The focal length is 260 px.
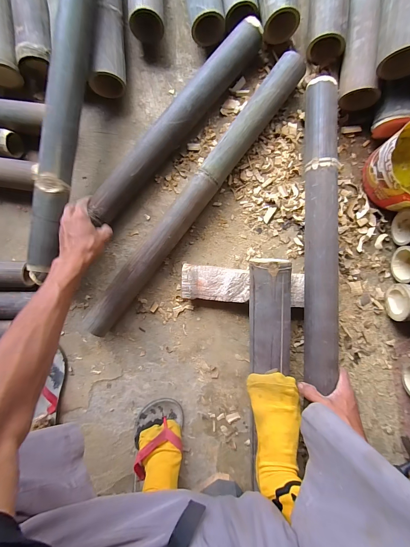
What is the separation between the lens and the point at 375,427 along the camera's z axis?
528 millimetres

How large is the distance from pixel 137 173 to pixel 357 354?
0.582 m

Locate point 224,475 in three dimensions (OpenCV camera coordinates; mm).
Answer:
(41, 424, 541)

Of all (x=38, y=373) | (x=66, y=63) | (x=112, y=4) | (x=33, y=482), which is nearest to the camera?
(x=38, y=373)

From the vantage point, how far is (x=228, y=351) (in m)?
0.556

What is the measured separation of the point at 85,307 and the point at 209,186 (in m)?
0.375

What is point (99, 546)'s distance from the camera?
11.84 inches

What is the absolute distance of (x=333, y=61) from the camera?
1.690 feet

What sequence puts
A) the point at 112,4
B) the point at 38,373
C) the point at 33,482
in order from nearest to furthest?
1. the point at 38,373
2. the point at 33,482
3. the point at 112,4

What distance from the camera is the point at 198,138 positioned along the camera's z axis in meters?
0.551

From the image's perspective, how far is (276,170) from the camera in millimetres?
543

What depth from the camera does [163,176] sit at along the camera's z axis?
55.6 centimetres

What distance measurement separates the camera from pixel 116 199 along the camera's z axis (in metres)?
0.514

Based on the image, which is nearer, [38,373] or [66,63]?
[38,373]

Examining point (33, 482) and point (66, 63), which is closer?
point (33, 482)

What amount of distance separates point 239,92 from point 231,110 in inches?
1.60

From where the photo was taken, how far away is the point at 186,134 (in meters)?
0.537

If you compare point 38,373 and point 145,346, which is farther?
point 145,346

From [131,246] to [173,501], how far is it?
450mm

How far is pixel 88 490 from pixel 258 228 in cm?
53.9

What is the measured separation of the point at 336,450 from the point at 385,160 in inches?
18.37

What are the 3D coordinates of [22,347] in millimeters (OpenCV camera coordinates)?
(-198, 80, 280)

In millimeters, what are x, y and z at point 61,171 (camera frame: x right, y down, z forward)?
(-256, -182, 460)
